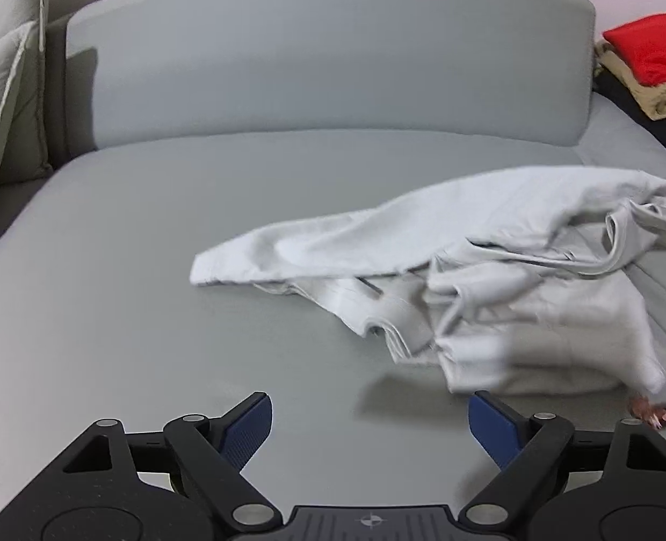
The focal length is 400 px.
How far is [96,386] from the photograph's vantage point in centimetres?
25.7

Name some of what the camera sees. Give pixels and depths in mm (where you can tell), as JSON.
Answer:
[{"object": "sofa seat", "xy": [156, 246], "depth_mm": 363}, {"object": "pale grey garment", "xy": [477, 273]}]

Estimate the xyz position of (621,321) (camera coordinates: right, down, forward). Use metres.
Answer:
(0.195, 0.031, 0.216)

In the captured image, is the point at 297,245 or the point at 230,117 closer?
the point at 297,245

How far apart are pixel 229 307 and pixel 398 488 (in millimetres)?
182

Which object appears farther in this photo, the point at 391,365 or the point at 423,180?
the point at 423,180

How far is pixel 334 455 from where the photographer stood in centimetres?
21.5

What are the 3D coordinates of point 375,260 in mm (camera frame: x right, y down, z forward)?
(34, -8, 321)

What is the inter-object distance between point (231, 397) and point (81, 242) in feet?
0.92

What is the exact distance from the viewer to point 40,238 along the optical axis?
39.6 centimetres

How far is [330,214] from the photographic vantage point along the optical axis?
0.38 metres

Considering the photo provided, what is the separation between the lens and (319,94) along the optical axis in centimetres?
50.6

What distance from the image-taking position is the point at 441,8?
1.421 feet

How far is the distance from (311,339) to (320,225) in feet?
0.38

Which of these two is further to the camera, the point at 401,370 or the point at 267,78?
the point at 267,78

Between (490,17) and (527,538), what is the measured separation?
0.57 metres

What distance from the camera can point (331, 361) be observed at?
0.861 feet

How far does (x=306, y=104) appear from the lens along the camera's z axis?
514mm
